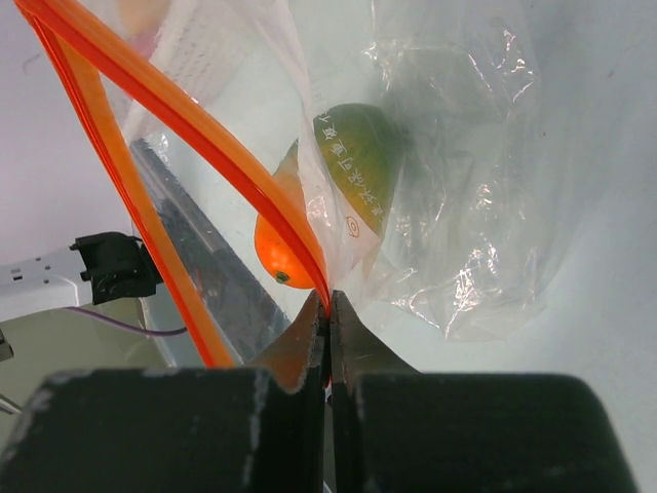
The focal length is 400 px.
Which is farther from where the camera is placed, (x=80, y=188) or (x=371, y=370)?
(x=80, y=188)

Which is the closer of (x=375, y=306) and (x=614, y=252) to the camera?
(x=614, y=252)

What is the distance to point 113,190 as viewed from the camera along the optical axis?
0.810m

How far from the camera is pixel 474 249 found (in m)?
0.237

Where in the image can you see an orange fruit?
[279, 247]

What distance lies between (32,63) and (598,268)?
0.756 meters

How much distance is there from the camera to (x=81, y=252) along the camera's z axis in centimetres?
50.8

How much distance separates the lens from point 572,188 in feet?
0.625

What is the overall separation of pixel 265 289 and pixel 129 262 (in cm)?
19.0

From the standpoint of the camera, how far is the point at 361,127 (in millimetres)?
237

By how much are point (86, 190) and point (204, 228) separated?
0.374 m

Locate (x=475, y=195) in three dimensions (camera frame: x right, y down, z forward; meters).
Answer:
(0.078, -0.027, 0.227)

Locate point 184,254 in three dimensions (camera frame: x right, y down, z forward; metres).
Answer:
(-0.230, 0.014, 0.626)

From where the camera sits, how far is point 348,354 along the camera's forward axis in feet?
0.292

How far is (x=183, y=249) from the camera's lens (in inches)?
24.67

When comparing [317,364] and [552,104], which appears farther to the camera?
[552,104]

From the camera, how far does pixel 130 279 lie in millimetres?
521

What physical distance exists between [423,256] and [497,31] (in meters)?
0.132
